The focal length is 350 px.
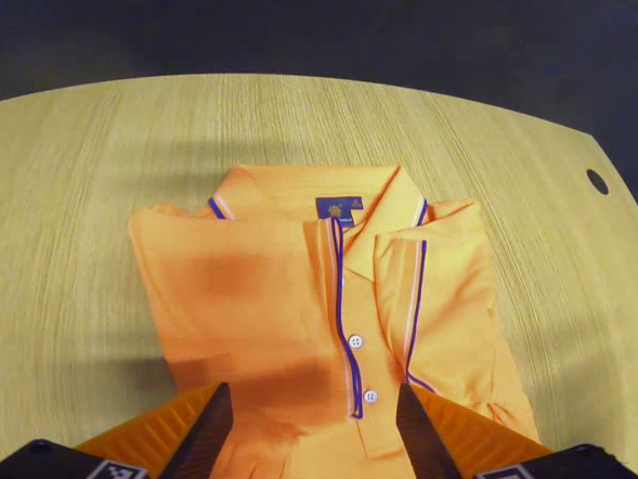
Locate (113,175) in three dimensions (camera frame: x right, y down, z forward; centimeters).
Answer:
(-17.9, -6.6, 26.0)

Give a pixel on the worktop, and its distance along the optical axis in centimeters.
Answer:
(36, 286), 19.5 centimeters

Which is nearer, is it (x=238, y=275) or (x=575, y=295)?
(x=238, y=275)

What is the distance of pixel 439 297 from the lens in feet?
0.80

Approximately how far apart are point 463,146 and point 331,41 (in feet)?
0.66

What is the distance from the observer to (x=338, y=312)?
22.2cm

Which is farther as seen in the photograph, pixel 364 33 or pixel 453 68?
pixel 453 68

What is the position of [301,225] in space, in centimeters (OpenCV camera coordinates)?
(-1.3, -1.1, 25.5)

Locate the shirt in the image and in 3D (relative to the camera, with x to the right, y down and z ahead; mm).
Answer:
[317, 362], at (-1, 90, 210)

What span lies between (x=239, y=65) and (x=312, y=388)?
370mm

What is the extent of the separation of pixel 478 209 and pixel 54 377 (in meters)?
0.37

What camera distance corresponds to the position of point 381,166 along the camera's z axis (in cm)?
30.8

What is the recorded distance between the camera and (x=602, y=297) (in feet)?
0.98

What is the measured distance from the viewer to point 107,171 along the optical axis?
26.1cm

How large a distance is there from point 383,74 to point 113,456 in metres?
0.46

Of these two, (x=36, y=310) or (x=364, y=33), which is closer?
(x=36, y=310)

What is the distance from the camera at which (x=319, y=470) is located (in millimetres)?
171

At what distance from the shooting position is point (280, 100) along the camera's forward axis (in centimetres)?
35.0

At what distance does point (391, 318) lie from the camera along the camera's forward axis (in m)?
0.23
